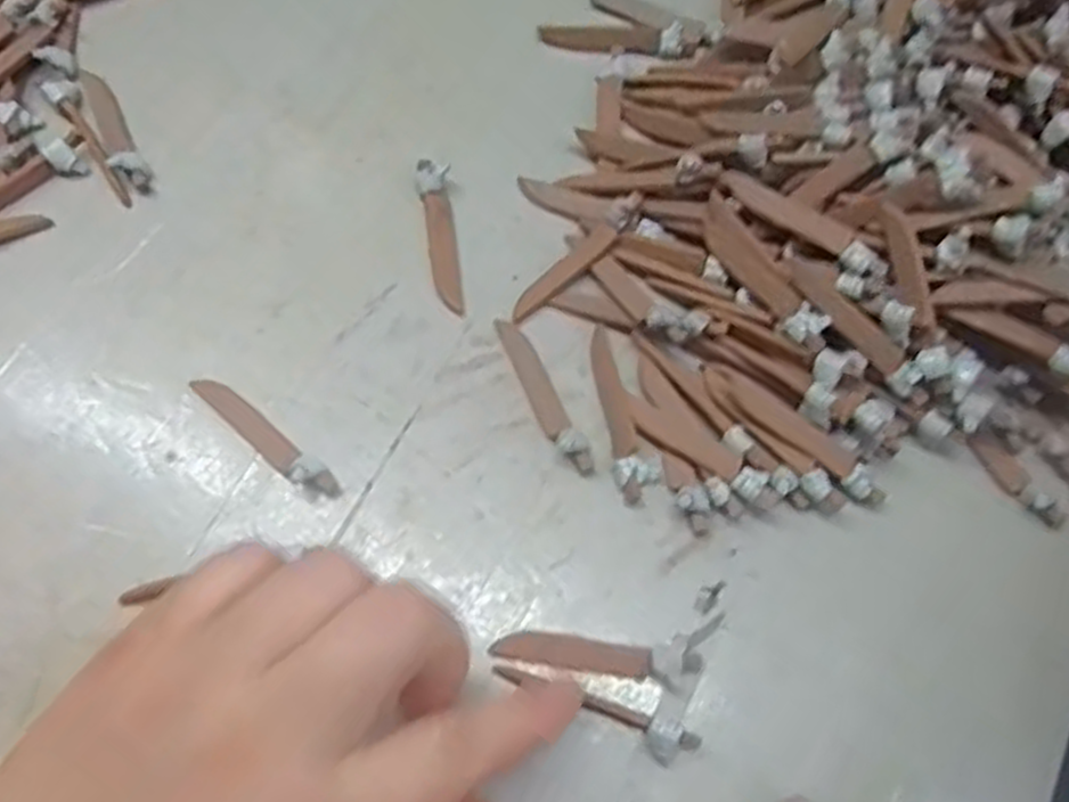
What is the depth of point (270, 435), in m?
0.274
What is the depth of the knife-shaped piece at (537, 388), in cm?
28.6
